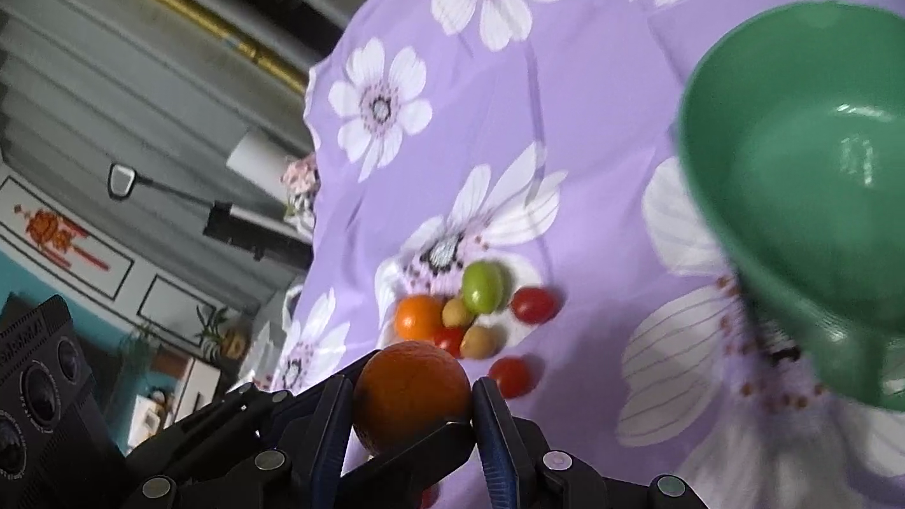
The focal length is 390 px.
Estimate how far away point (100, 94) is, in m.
1.143
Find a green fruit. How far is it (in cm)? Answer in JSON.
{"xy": [483, 287], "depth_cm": 29.3}
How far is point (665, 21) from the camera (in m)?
0.273
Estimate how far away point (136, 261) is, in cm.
210.0
